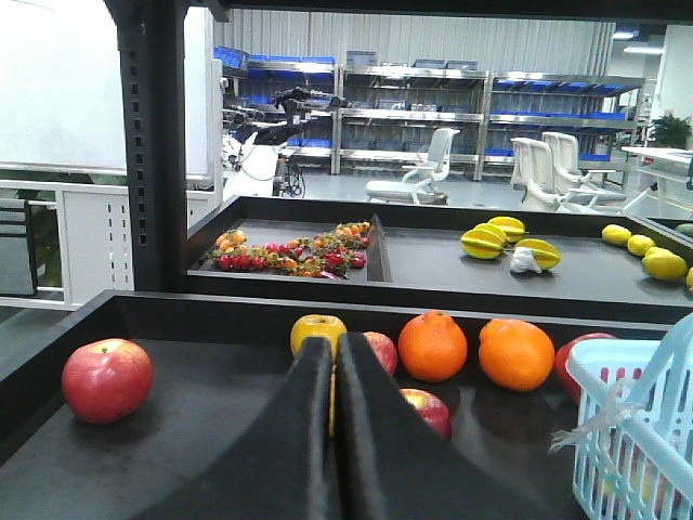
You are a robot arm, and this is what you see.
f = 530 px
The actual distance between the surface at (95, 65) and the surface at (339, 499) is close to 172.6 cm.
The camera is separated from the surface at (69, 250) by 181.2 cm.
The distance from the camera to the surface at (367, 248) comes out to 132.9 cm.
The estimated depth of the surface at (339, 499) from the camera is 12.3 cm.
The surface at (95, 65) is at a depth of 159.1 cm.
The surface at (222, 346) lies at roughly 80.1 cm from the camera.
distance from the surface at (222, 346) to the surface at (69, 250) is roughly 124.5 cm
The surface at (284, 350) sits 79.8 cm from the camera.
